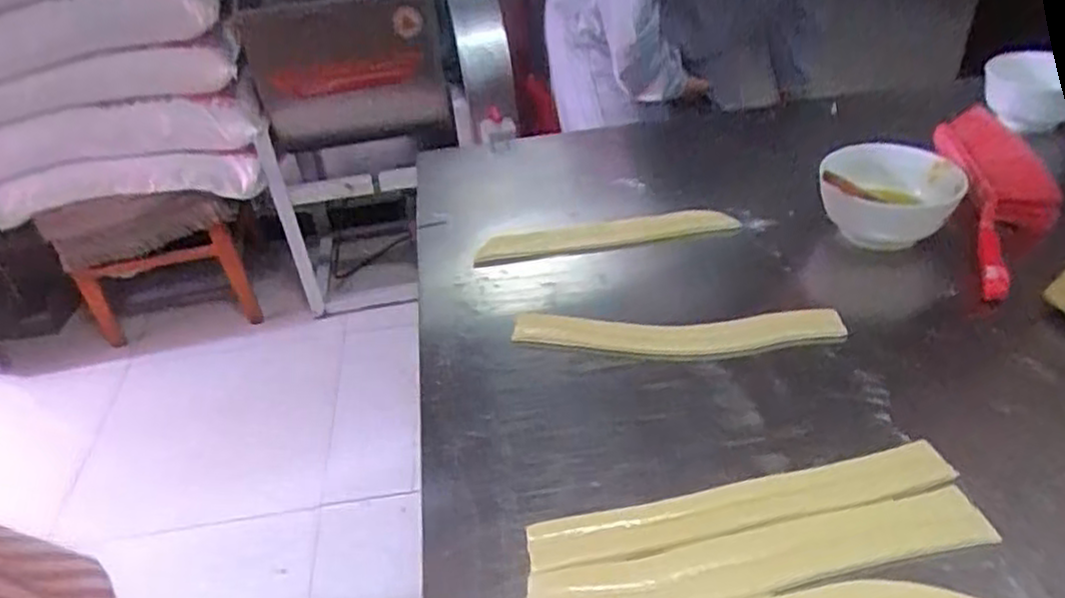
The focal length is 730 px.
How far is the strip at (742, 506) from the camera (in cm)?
57.6
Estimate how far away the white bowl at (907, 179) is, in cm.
87.0
